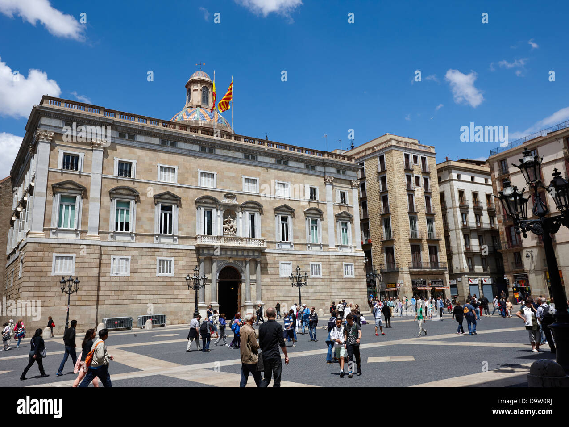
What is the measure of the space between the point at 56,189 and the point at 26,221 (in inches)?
171

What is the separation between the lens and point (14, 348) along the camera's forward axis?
21.5 metres

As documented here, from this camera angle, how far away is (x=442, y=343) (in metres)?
16.4

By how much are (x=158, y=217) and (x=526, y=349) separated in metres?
26.3

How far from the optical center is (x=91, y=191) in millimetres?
29384

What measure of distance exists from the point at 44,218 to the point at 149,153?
9.22 m

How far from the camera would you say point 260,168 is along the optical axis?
3791 centimetres

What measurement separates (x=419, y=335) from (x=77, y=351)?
16.5 metres

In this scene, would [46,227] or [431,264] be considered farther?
[431,264]

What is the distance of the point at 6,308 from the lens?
110 ft

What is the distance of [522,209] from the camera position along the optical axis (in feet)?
36.4

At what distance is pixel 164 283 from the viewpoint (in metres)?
31.0

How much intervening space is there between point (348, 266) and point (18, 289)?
28.6 meters

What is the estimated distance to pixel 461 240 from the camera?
52735mm

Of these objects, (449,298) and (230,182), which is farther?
(449,298)

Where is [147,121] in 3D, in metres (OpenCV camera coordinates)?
(-11.56, -7.80, 33.19)

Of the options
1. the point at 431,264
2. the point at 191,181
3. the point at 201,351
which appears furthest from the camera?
the point at 431,264

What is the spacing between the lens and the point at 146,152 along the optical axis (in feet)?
106

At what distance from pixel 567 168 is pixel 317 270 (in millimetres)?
28925

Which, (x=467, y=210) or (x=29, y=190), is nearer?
(x=29, y=190)

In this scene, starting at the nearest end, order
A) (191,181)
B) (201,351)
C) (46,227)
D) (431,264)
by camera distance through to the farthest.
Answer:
(201,351)
(46,227)
(191,181)
(431,264)

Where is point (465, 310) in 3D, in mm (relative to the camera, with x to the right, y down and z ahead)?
(9174, 4891, 19838)

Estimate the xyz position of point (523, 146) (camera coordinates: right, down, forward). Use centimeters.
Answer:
(2781, -777, 4564)
